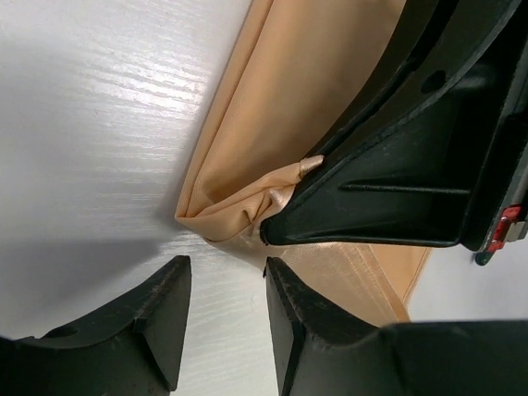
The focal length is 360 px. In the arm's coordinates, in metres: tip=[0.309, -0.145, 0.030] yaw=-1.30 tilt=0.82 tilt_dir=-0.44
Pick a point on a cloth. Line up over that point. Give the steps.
Cloth: at (306, 54)
Going straight down, the gripper lands at: (198, 245)
Error right in the image: about 0.060 m
Error up in the image: about 0.086 m
Image right, in the arm's axes = (cos(yaw), sin(yaw)) = (cos(-1.30), sin(-1.30)) = (0.267, -0.964)
Image up, in the arm's axes = (-sin(yaw), cos(yaw)) = (0.964, 0.267)
Move = error right * image right + error up * image up = 0.060 * (0.267, -0.964) + 0.086 * (0.964, 0.267) = (0.099, -0.035) m
Target = tip + move = (0.309, -0.145) + (0.099, -0.035) = (0.408, -0.180) m
Length of the move = sqrt(0.099^2 + (-0.035)^2) = 0.105 m
Lined up to begin with (within 0.02 m)? 0.105 >= 0.02, so no
